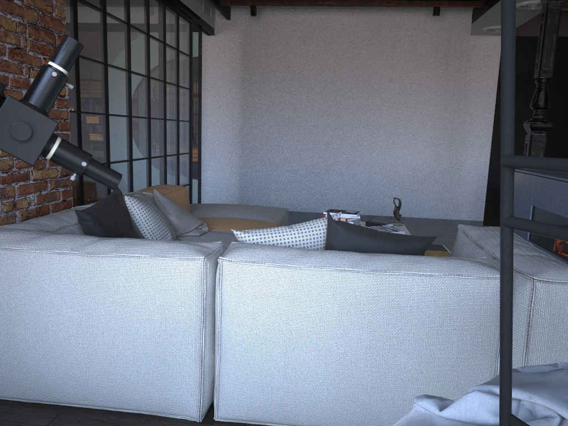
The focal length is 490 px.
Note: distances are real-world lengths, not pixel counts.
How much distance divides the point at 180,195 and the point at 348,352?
2.52m

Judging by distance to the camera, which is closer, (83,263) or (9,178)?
(83,263)

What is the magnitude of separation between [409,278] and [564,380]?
40.6 inches

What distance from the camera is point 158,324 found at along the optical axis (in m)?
1.80

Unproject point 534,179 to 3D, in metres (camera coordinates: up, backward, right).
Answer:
(0.30, -4.06, 2.07)

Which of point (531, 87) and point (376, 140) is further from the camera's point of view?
point (531, 87)

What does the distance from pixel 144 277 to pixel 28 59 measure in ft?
4.78

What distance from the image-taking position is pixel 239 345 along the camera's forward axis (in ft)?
5.86

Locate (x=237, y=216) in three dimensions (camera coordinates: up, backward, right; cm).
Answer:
(0, -425, -41)

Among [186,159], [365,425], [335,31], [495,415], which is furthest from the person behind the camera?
[335,31]

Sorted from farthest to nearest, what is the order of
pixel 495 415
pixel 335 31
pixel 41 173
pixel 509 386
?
pixel 335 31
pixel 41 173
pixel 495 415
pixel 509 386

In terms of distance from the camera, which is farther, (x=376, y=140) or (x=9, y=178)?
(x=376, y=140)

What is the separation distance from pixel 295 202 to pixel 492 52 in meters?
3.24

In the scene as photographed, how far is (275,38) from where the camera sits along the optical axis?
6.63 metres

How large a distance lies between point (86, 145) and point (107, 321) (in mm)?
2071

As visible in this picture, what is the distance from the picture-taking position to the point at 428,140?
6624 mm

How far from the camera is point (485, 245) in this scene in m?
2.20

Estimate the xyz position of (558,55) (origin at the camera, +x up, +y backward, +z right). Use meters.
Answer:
(2.48, -7.59, 4.24)

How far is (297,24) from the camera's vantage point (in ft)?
21.6

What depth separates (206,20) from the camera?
6.26m

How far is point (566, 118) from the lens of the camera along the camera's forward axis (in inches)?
303

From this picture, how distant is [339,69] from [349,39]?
0.40 meters

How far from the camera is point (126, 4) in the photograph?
159 inches
